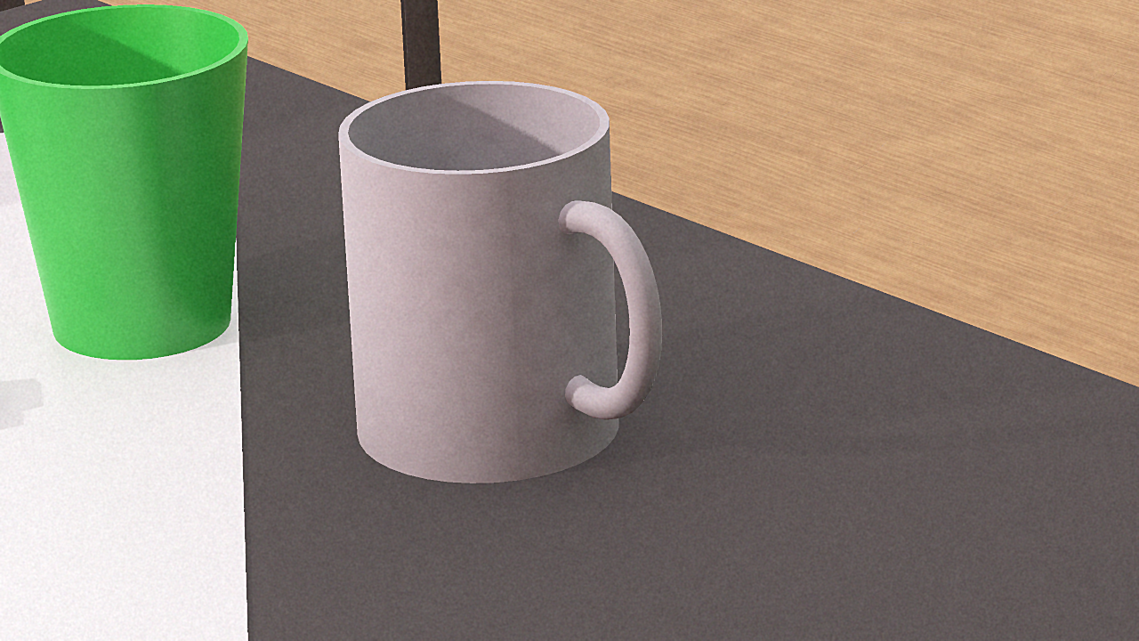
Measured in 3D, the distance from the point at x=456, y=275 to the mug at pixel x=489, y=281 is 10 mm.
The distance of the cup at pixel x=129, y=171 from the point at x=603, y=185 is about 172 mm.
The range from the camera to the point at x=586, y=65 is 4090 mm.
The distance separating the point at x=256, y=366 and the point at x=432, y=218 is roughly 148 mm.
